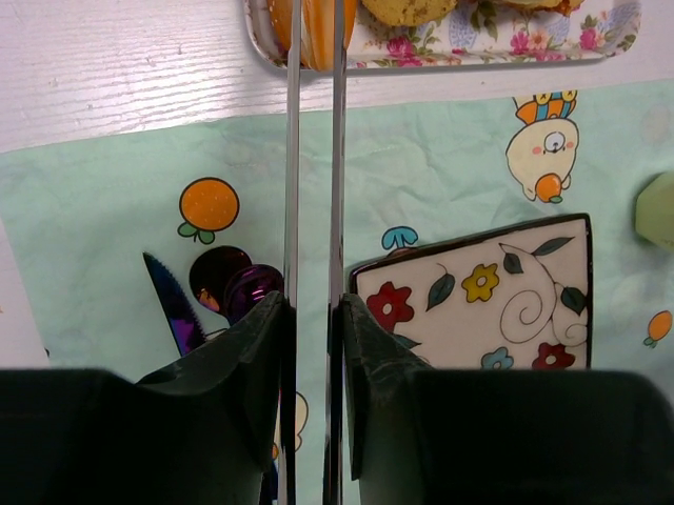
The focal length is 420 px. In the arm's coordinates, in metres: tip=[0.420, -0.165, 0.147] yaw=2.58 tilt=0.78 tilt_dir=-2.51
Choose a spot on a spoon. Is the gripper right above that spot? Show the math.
Spoon: at (237, 284)
Going straight down, the gripper lands at: (254, 250)
Offset right in the picture ≈ -0.014 m
Offset up in the picture ≈ -0.017 m
Picture right, in the arm's axes = (cos(yaw), sin(yaw)) = (cos(2.58), sin(2.58)) = (-0.846, 0.533)
Picture up, in the arm's axes = (-sin(yaw), cos(yaw)) = (-0.533, -0.846)
Move = offset right · picture right + offset up · picture up = -0.014 · (-0.846, 0.533) + (-0.017) · (-0.533, -0.846) = (0.021, 0.007) m
Goal = tip + move = (0.420, -0.165) + (0.021, 0.007) = (0.441, -0.158) m
Distance to move = √(0.021² + 0.007²) = 0.022 m
Lined up (within 0.02 m)? 0.022 ≥ 0.02, so no
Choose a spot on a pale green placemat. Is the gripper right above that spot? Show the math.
Pale green placemat: at (442, 168)
Going straight down, the gripper lands at: (254, 250)
Offset right in the picture ≈ 0.136 m
Offset up in the picture ≈ 0.054 m
Picture right, in the arm's axes = (cos(yaw), sin(yaw)) = (cos(2.58), sin(2.58)) = (-0.846, 0.533)
Picture up, in the arm's axes = (-sin(yaw), cos(yaw)) = (-0.533, -0.846)
Move = offset right · picture right + offset up · picture up = 0.136 · (-0.846, 0.533) + 0.054 · (-0.533, -0.846) = (-0.144, 0.027) m
Goal = tip + move = (0.420, -0.165) + (-0.144, 0.027) = (0.276, -0.138) m
Distance to move = √((-0.144)² + 0.027²) = 0.147 m
Lined up (within 0.02 m)? 0.147 ≥ 0.02, so no
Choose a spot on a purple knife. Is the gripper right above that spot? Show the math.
Purple knife: at (169, 300)
Going straight down, the gripper lands at: (254, 250)
Offset right in the picture ≈ -0.054 m
Offset up in the picture ≈ -0.029 m
Picture right, in the arm's axes = (cos(yaw), sin(yaw)) = (cos(2.58), sin(2.58)) = (-0.846, 0.533)
Picture up, in the arm's axes = (-sin(yaw), cos(yaw)) = (-0.533, -0.846)
Move = offset right · picture right + offset up · picture up = -0.054 · (-0.846, 0.533) + (-0.029) · (-0.533, -0.846) = (0.061, -0.004) m
Goal = tip + move = (0.420, -0.165) + (0.061, -0.004) = (0.481, -0.169) m
Distance to move = √(0.061² + (-0.004)²) = 0.061 m
Lined up (within 0.02 m)? 0.061 ≥ 0.02, so no
